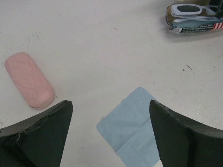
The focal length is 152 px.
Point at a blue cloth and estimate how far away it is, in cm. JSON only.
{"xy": [132, 125], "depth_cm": 31.8}
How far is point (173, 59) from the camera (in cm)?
37.3
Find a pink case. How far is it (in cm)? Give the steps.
Pixel: (29, 80)
Edge pixels: (17, 88), (42, 72)
Size in pixels = √((42 - 17)² + (88 - 72)²) = 30 px
Physical size ≈ 6.3 cm
Distance = focal length · physical size / size in pixels = 152 · 6.3 / 30 = 31.9 cm
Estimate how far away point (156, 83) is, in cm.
35.1
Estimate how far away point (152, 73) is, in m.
0.363
